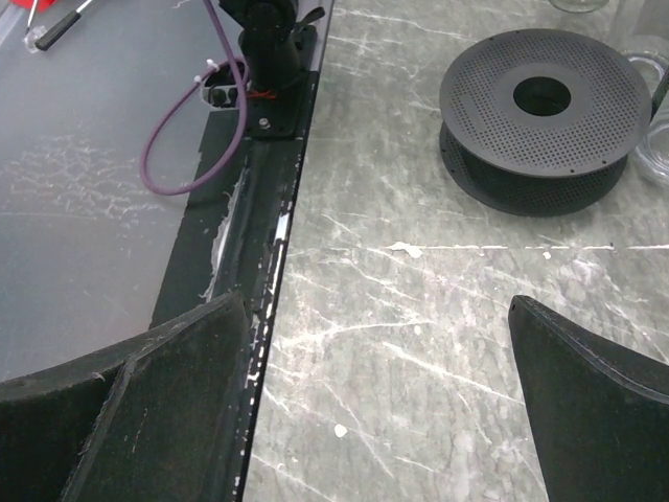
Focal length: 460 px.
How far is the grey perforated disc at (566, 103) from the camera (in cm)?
42.9
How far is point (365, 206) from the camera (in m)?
0.476
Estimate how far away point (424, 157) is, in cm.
50.2
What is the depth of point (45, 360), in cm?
42.3
